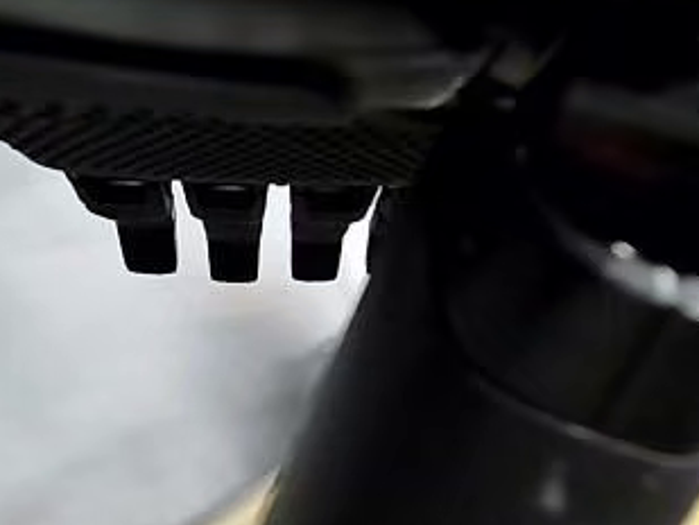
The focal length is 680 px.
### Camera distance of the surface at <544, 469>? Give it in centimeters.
6.0 centimeters.

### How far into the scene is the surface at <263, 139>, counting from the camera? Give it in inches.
2.8 inches.

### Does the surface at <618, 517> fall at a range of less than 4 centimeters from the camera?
No.

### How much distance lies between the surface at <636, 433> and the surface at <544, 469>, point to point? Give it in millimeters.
8 millimeters.

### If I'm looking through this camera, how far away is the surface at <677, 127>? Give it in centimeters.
5.7 centimeters.

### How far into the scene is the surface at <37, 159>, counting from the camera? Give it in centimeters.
8.4 centimeters.

